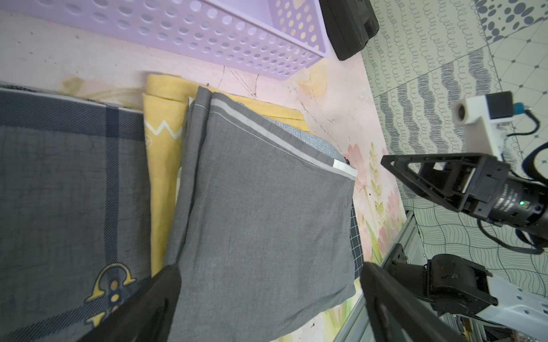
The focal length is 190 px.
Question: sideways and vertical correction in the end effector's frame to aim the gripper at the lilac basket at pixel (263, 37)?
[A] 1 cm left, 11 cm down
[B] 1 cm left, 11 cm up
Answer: [B] 1 cm left, 11 cm up

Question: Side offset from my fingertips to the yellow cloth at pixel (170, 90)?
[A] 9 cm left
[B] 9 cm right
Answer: [A] 9 cm left

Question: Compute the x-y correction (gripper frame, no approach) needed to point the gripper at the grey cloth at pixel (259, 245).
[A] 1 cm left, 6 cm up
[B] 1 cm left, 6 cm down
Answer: [B] 1 cm left, 6 cm down

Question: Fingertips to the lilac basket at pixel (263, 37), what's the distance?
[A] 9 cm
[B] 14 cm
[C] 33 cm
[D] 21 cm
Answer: [D] 21 cm

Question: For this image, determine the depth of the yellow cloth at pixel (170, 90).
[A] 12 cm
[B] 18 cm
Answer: [B] 18 cm

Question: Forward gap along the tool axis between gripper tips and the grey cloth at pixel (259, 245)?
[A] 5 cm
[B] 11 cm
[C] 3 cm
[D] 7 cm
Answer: [D] 7 cm

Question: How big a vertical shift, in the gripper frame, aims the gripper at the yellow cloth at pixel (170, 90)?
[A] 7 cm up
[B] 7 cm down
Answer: [A] 7 cm up

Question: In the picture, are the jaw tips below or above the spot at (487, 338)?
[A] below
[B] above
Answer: [B] above

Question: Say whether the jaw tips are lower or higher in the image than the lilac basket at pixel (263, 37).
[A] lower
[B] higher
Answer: [A] lower

